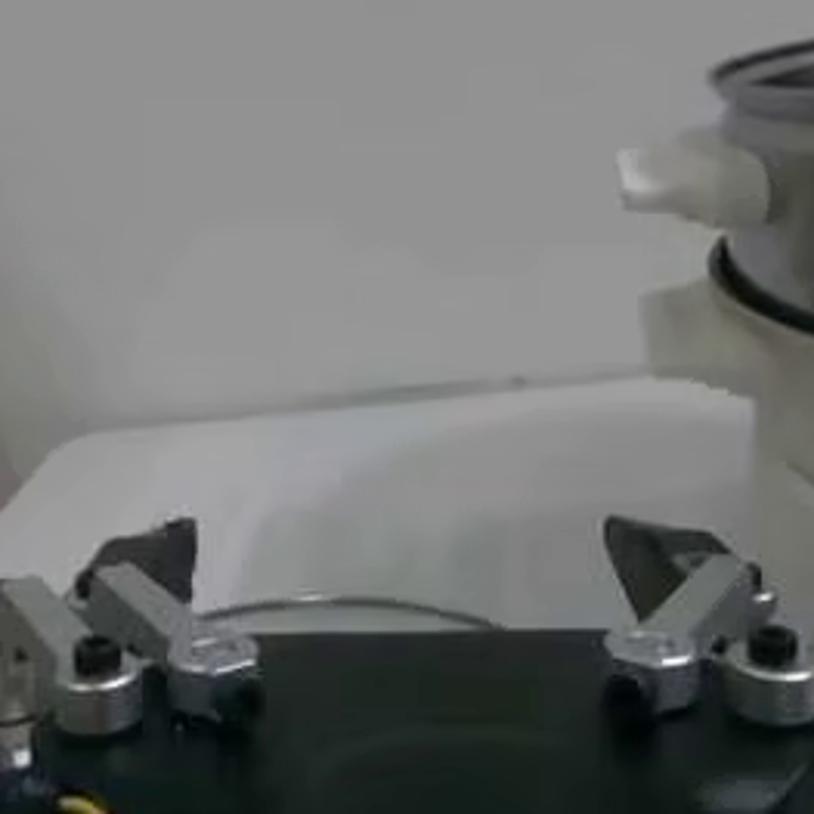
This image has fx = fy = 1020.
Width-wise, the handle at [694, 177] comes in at 0.049m.
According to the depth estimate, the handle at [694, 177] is 0.332m from the camera.
